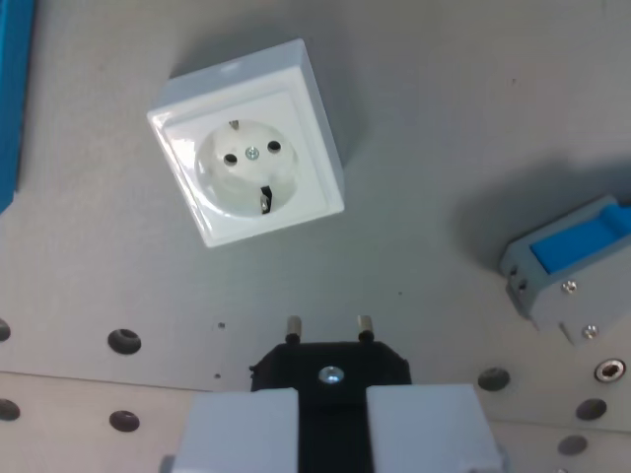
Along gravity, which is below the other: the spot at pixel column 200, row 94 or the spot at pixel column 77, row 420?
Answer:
It's the spot at pixel column 77, row 420.
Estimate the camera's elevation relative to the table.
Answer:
The camera is at 266 mm.
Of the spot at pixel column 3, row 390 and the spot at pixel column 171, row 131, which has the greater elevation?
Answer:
The spot at pixel column 171, row 131 is higher.
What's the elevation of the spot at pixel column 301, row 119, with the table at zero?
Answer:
Its height is 49 mm.
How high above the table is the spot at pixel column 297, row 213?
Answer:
It's 52 mm up.
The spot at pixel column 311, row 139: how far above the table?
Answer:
Its height is 50 mm.
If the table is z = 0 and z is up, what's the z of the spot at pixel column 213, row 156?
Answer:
Its height is 39 mm.
